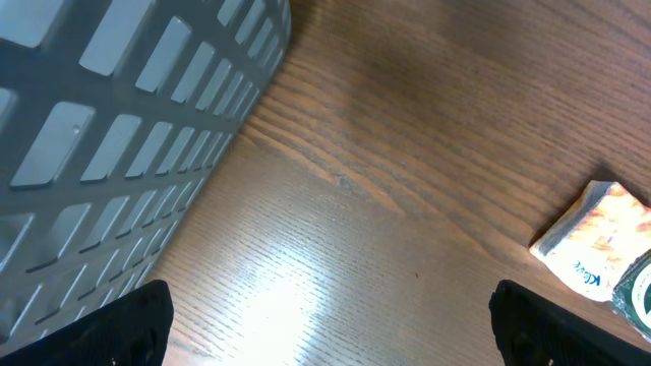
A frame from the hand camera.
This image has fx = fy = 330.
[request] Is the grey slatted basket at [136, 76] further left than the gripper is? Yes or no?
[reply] Yes.
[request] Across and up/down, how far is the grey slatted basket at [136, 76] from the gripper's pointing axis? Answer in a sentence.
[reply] It's 6.7 cm left and 5.5 cm up.
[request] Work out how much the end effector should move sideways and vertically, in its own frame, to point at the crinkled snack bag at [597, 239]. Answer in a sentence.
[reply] Move 19.0 cm right and 6.5 cm down.
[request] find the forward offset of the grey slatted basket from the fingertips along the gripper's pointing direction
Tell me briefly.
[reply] 5.0 cm or so.
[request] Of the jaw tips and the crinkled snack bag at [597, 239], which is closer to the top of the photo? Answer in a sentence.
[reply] The crinkled snack bag at [597, 239] is closer to the top edge than the jaw tips.
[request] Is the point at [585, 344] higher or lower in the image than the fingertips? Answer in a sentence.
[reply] The point at [585, 344] is lower in the image.
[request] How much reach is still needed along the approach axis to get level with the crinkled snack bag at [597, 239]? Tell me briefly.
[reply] Around 12.0 cm to go.
